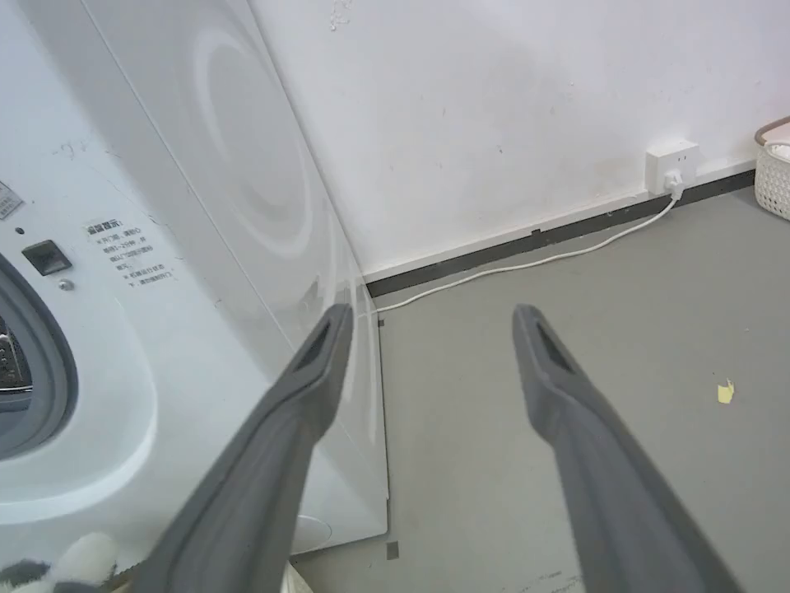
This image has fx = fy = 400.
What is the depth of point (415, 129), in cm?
74.4
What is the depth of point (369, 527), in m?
0.490
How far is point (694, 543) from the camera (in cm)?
5.4
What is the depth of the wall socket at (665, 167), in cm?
81.5
